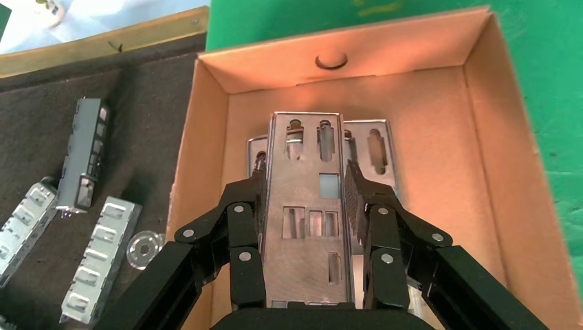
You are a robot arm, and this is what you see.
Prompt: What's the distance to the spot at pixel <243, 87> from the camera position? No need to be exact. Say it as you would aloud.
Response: Two hundred thirty-seven millimetres

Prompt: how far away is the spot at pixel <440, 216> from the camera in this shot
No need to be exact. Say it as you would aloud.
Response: One hundred eighty-seven millimetres

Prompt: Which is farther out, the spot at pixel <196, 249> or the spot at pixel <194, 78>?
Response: The spot at pixel <194, 78>

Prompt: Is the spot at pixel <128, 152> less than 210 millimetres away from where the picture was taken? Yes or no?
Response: No

